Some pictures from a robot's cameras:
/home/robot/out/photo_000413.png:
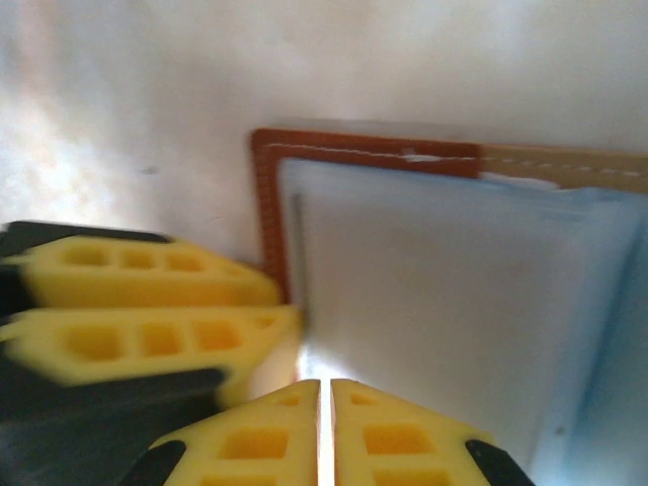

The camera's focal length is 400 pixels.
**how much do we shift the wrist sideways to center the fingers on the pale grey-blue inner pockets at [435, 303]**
Right: 2cm

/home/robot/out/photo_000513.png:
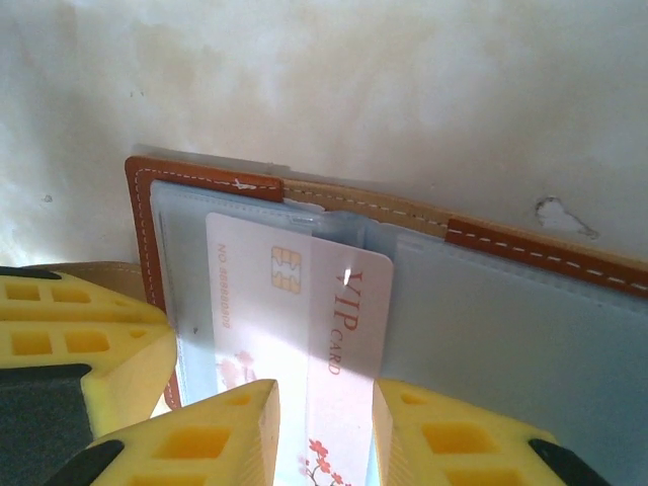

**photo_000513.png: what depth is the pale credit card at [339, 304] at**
10cm

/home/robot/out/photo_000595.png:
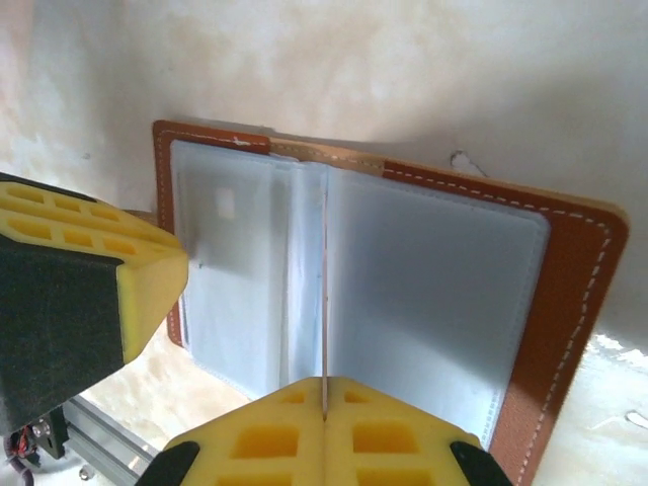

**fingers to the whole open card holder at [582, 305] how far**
7cm

